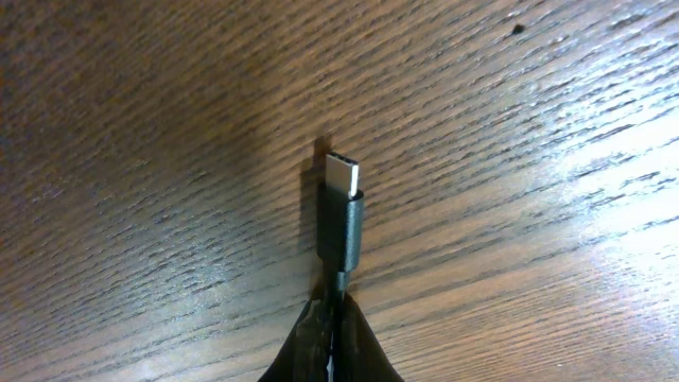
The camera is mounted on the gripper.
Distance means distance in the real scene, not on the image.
The segment joining the point at (452, 357) and the point at (624, 250) has a length of 0.055 m.
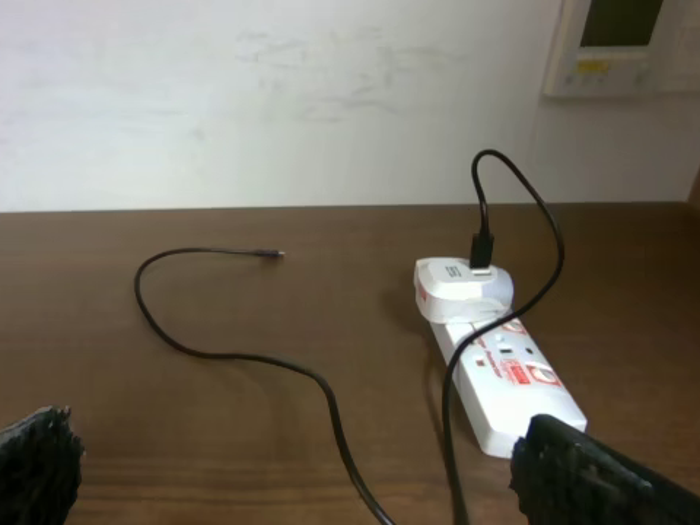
The segment joining the point at (47, 285) and the point at (288, 25) has a length of 0.376 m.
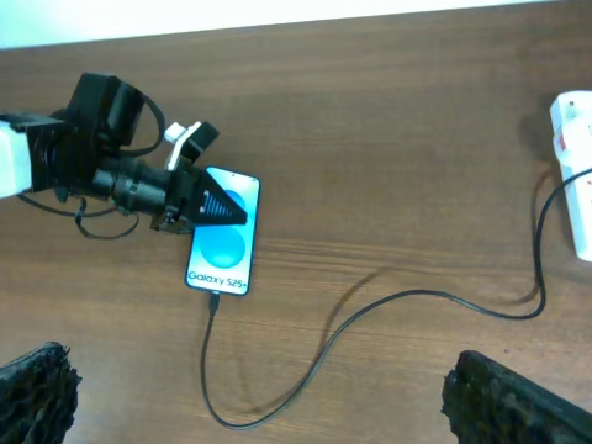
The segment joining the point at (184, 230) and the point at (173, 73) has a length of 0.316 m.
